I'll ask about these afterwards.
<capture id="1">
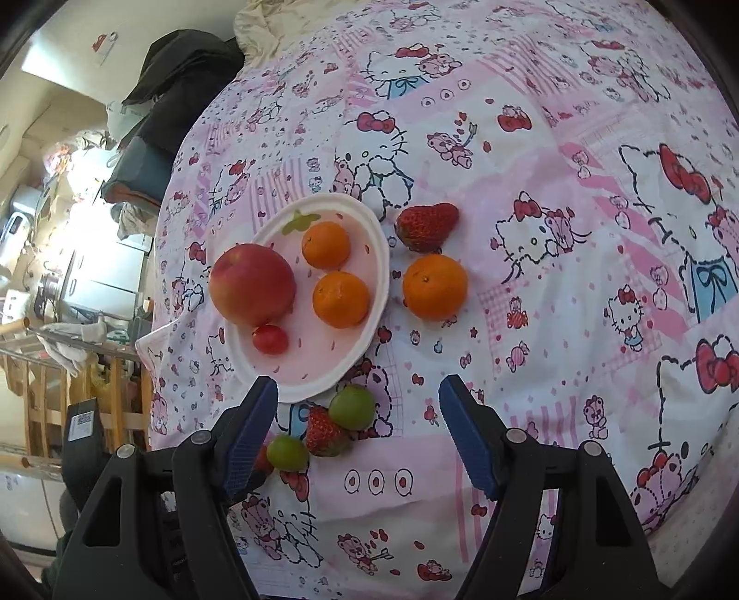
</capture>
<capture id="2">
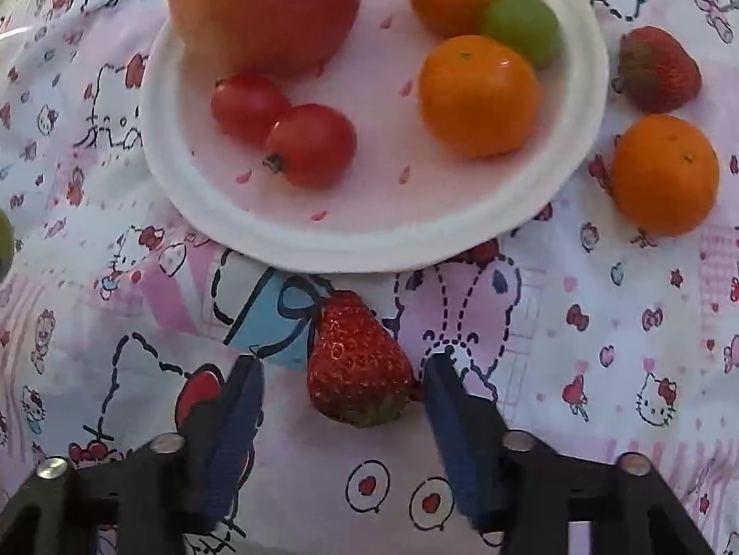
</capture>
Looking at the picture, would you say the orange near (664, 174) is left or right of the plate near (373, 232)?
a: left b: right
b
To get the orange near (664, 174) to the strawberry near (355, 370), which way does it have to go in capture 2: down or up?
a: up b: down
b
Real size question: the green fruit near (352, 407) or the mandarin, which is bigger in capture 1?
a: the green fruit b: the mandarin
b
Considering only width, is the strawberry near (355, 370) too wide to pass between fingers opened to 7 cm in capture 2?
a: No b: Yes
a
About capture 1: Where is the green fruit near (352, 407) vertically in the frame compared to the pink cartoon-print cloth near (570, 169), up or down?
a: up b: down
b
